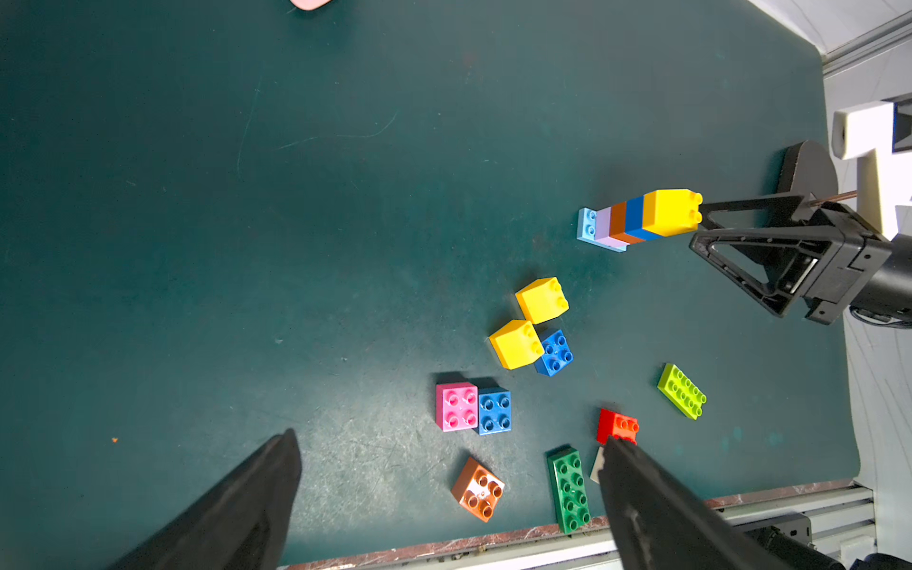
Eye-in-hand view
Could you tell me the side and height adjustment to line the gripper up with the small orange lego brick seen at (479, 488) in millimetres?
Right: 23 mm, then down: 177 mm
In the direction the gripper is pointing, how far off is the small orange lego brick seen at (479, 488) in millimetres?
Approximately 101 mm
